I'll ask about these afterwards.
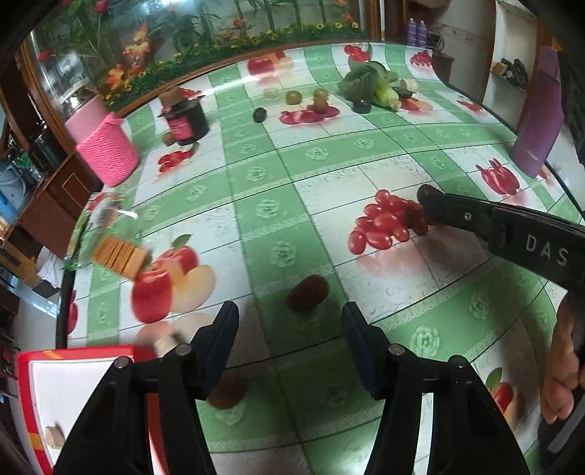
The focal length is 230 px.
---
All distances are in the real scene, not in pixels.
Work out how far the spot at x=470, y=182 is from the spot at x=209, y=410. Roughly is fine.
317 mm.
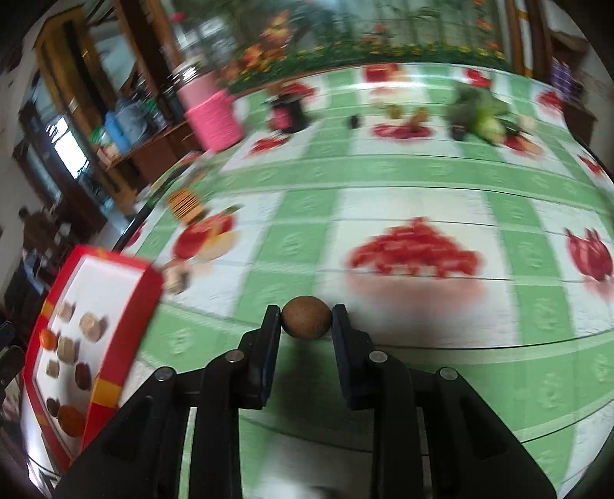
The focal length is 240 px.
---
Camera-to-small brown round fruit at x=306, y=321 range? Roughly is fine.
114 mm.
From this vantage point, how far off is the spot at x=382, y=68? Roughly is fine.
328 mm.
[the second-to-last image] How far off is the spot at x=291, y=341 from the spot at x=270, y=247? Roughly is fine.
72 mm.
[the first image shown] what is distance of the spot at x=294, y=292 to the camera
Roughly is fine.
150 mm.
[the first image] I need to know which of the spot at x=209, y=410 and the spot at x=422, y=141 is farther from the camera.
The spot at x=422, y=141.
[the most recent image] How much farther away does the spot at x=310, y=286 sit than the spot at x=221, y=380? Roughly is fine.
92 mm.
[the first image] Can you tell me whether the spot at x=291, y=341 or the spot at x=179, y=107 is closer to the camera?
The spot at x=291, y=341.
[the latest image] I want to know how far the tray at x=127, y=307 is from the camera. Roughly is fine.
151 mm.
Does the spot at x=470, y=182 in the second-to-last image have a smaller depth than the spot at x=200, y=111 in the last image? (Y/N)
Y.
